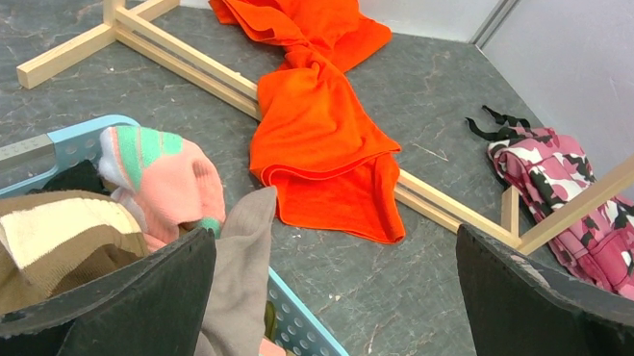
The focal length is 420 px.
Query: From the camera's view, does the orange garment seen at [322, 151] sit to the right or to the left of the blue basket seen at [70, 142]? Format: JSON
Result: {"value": "right"}
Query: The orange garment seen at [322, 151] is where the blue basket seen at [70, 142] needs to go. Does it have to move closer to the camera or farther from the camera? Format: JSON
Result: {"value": "farther"}
